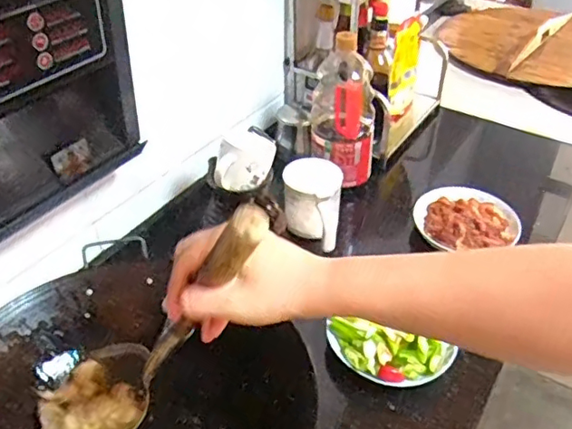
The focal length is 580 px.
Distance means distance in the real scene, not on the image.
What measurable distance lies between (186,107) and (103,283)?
1.215m

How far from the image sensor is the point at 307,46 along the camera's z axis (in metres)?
1.112

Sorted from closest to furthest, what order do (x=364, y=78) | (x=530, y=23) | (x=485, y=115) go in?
(x=364, y=78)
(x=485, y=115)
(x=530, y=23)

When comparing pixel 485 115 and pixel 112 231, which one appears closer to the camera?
pixel 112 231

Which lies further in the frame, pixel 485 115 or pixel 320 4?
pixel 485 115

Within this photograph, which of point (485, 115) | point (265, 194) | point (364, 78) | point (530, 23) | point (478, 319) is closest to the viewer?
point (478, 319)

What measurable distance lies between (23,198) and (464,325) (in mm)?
515

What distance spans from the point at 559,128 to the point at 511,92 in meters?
0.152

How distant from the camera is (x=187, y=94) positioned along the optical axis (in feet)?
5.893

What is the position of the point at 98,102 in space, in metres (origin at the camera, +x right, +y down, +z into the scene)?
(-0.222, -0.133, 0.691)

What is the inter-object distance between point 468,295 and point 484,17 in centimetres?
153.0

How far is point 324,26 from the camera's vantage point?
3.464ft

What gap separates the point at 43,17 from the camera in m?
0.577

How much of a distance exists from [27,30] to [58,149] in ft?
0.494

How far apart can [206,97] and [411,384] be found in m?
1.305

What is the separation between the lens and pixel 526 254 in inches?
15.19

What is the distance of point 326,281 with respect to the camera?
0.400 meters

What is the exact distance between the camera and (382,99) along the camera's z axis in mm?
1053

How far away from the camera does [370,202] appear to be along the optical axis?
1103 mm

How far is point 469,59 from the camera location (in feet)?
4.941

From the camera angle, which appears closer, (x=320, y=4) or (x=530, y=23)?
(x=320, y=4)

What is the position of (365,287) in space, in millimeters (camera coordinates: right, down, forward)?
(56, 51, 399)

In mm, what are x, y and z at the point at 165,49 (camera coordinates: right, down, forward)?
(-354, -487, 1703)
